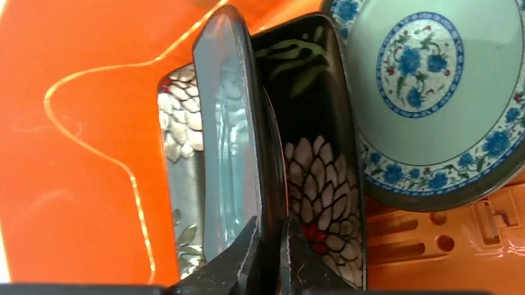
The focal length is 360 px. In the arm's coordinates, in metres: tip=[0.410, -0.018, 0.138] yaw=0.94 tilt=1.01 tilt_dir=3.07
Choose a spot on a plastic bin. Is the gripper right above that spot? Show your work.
Plastic bin: at (90, 72)
Spot straight below the gripper: (375, 203)
Gap right in the image: about -0.206 m
Gap up in the image: about 0.094 m
Image right, in the arm's axes = (cos(yaw), sin(yaw)) = (cos(0.94), sin(0.94)) = (0.590, 0.808)
Image up, in the arm's axes = (-sin(yaw), cos(yaw)) = (-0.808, 0.590)
Move = gap right * image right + gap up * image up = -0.206 * (0.590, 0.808) + 0.094 * (-0.808, 0.590) = (-0.197, -0.111) m
Goal = tip + move = (0.410, -0.018) + (-0.197, -0.111) = (0.213, -0.129) m
Distance to move = sqrt((-0.197)^2 + (-0.111)^2) = 0.226 m
Lined up (within 0.02 m)? 0.226 >= 0.02, so no
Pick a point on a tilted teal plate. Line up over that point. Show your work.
Tilted teal plate: at (224, 126)
Spot straight below the gripper: (375, 203)
Gap right in the image: about -0.028 m
Gap up in the image: about 0.042 m
Image right, in the arm's axes = (cos(yaw), sin(yaw)) = (cos(0.94), sin(0.94)) = (0.590, 0.808)
Image up, in the arm's axes = (-sin(yaw), cos(yaw)) = (-0.808, 0.590)
Move = gap right * image right + gap up * image up = -0.028 * (0.590, 0.808) + 0.042 * (-0.808, 0.590) = (-0.050, 0.002) m
Goal = tip + move = (0.410, -0.018) + (-0.050, 0.002) = (0.360, -0.016) m
Distance to move = sqrt((-0.050)^2 + 0.002^2) = 0.050 m
Lined up already (within 0.02 m)? 0.050 >= 0.02, so no
